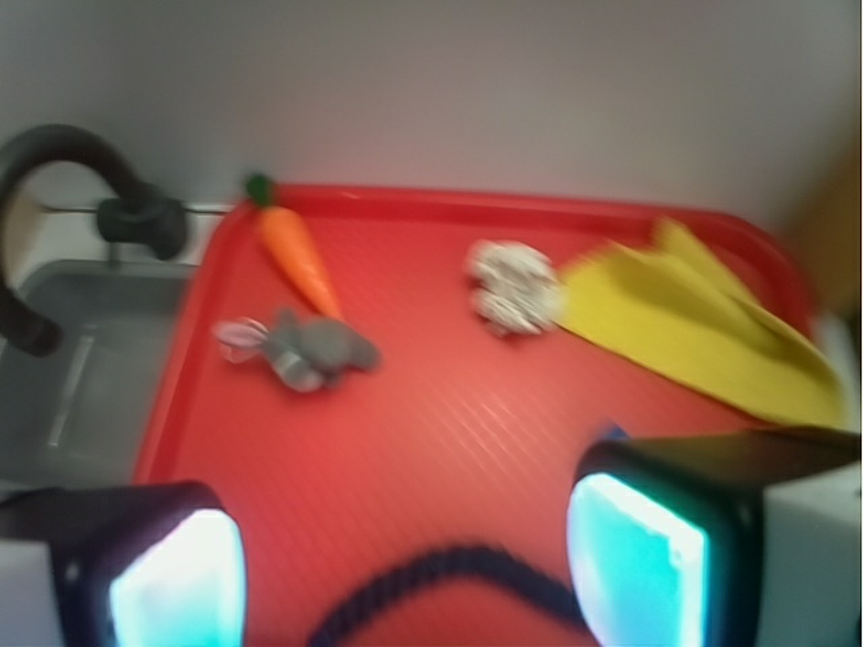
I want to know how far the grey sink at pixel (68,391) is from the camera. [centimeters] Approx. 28.9 centimeters
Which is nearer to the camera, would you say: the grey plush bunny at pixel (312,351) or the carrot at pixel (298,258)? The grey plush bunny
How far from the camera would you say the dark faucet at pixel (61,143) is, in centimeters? Approx. 22.3 centimeters
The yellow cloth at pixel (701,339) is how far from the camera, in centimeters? Approx. 28.1 centimeters
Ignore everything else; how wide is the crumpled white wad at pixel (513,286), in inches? Approx. 2.1 inches
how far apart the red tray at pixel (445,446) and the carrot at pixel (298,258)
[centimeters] Approx. 15.5 centimeters
